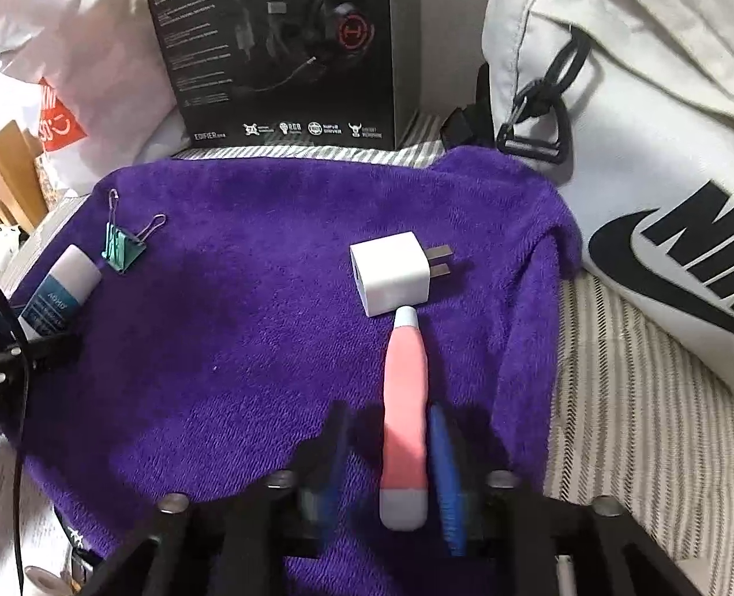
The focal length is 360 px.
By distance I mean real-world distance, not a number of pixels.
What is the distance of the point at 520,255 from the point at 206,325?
15.3 centimetres

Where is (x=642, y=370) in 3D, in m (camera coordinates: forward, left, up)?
(0.132, -0.134, -0.033)

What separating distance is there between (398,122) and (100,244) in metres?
0.25

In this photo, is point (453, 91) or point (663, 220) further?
point (453, 91)

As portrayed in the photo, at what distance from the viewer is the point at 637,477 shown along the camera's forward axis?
10.3 cm

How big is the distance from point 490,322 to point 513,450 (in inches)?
2.57

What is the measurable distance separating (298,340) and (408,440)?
6.9 centimetres

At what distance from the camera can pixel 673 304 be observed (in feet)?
0.39

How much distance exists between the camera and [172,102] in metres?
0.27

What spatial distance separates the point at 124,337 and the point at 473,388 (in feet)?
0.61

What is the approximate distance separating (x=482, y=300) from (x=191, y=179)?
20.3 centimetres

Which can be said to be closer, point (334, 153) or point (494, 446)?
point (494, 446)

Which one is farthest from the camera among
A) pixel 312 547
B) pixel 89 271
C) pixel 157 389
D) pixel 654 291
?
pixel 89 271

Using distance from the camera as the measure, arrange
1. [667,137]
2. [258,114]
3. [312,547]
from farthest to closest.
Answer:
1. [258,114]
2. [667,137]
3. [312,547]

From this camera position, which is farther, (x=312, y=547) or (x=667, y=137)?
(x=667, y=137)

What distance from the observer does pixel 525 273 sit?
5.49 inches

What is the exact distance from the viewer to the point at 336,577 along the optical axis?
0.09m

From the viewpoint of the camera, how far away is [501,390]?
119 millimetres

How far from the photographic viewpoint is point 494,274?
15.7 cm

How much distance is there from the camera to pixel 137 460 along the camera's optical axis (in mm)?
125

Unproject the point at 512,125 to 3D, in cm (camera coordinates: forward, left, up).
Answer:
(12.8, -6.0, 7.4)

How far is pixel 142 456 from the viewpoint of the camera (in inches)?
4.96

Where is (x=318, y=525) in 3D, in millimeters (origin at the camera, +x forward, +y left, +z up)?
(66, 12, -50)
